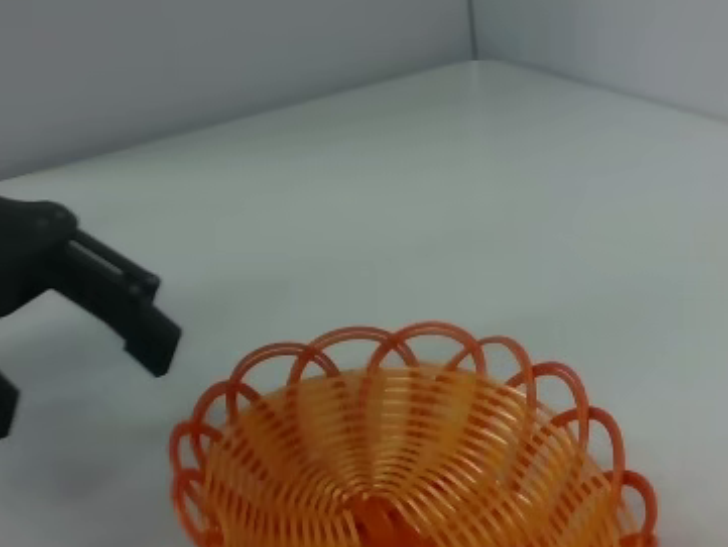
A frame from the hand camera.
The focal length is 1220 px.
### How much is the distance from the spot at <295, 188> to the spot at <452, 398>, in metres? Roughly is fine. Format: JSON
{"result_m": 0.34}

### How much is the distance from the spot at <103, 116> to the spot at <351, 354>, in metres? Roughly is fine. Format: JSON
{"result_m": 0.42}

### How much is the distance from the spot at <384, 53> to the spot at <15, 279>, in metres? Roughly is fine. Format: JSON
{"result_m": 0.59}

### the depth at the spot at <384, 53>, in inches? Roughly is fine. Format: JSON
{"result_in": 37}

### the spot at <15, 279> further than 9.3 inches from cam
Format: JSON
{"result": true}

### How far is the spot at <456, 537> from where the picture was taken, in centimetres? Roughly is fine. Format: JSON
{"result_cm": 37}

